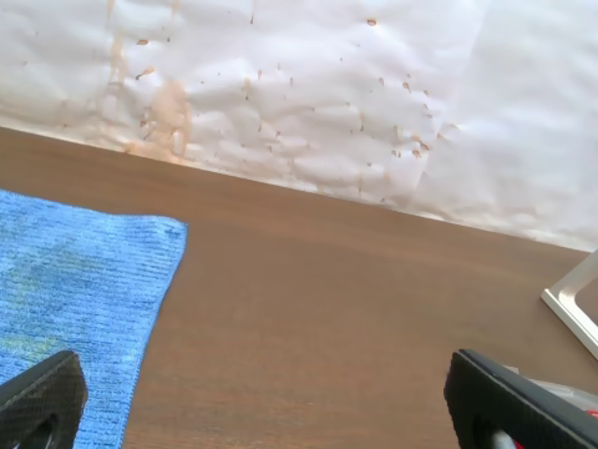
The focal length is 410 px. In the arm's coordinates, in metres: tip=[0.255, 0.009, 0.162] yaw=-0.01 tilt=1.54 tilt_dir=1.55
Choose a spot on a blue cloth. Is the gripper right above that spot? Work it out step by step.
Blue cloth: pixel (13, 278)
Spot straight below the gripper: below the picture
Offset right in the picture: about -0.180 m
Offset up in the picture: about 0.192 m
Picture right, in the arm's axes = (cos(yaw), sin(yaw)) = (cos(-0.01), sin(-0.01)) = (1.000, -0.010)
Picture up, in the arm's axes = (-sin(yaw), cos(yaw)) = (0.010, 1.000)
Move = offset right * picture right + offset up * picture up = -0.180 * (1.000, -0.010) + 0.192 * (0.010, 1.000) = (-0.178, 0.194) m
Goal = tip + move = (0.255, 0.009) + (-0.178, 0.194) = (0.077, 0.203) m
Length of the move = sqrt((-0.178)^2 + 0.194^2) = 0.263 m
Lined up (within 0.02 m)? 0.263 >= 0.02, so no
